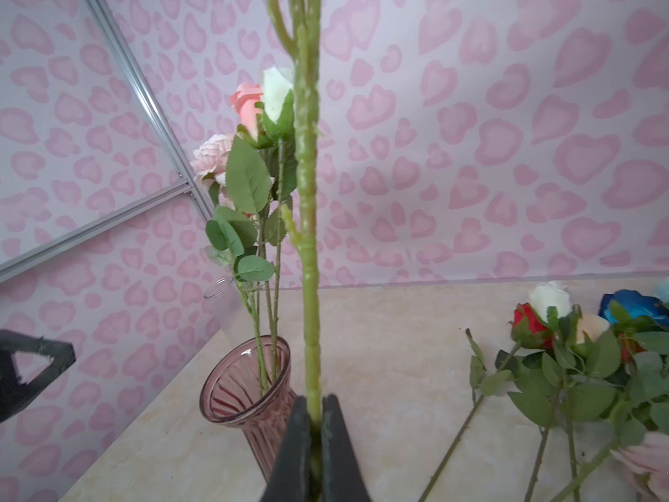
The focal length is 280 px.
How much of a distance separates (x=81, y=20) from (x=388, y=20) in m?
0.766

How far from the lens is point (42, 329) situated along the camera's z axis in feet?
1.819

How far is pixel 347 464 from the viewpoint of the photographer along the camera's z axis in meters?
0.066

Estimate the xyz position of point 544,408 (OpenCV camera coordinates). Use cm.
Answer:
(24.7, 17.5, 35.3)

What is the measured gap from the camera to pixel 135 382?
0.691 metres

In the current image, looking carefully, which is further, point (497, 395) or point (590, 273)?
point (590, 273)

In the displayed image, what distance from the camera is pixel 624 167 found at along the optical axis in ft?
1.482

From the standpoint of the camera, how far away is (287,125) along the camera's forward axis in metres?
0.249

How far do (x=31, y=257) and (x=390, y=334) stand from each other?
0.745 meters

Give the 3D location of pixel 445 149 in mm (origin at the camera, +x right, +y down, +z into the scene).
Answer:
(202, -175, 538)

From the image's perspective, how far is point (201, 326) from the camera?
85.9cm

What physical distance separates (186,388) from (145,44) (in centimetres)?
82.6

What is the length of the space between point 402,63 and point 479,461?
1.846ft

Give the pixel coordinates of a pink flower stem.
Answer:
(310, 260)

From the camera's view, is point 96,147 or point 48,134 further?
point 96,147

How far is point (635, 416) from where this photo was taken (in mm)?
288

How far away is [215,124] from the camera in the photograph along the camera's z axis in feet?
2.395

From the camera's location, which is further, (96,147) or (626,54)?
(96,147)
